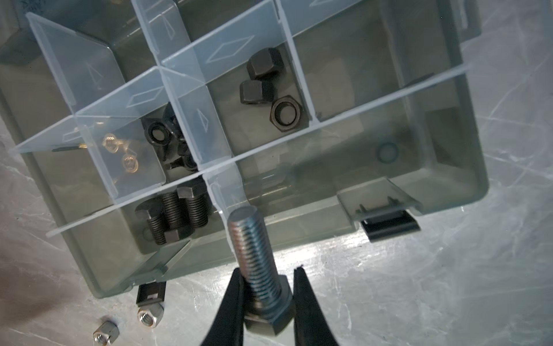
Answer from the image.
Taking depth into account, the silver bolt at column 254, row 254 and the black bolts at column 170, row 216 are 131mm apart.
Between the silver bolt at column 254, row 254 and the black bolts at column 170, row 216, the greater distance from the camera belongs to the black bolts.
Comparing how far the spot at pixel column 259, row 304 and the spot at pixel column 106, row 33 are from the camera, the nearer is the spot at pixel column 259, row 304.
Measured point to point, the spot at pixel column 318, row 244 and the spot at pixel column 244, row 234 are 121mm apart.
Of the spot at pixel column 382, row 321 and the spot at pixel column 244, row 234, the camera is closer to the spot at pixel column 244, row 234.
The spot at pixel column 318, row 244 is more remote from the camera than the spot at pixel column 343, row 29 by 38mm.
